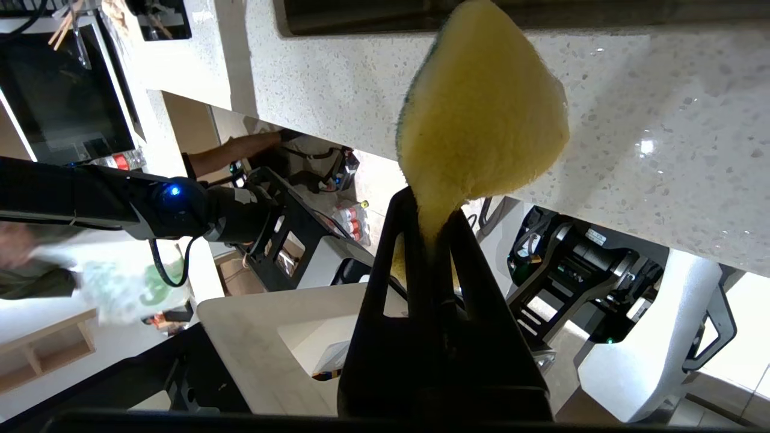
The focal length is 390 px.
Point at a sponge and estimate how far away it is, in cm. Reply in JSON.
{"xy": [482, 127], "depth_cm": 10.6}
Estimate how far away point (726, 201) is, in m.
0.167
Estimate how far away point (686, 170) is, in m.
0.174
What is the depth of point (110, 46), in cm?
106.5
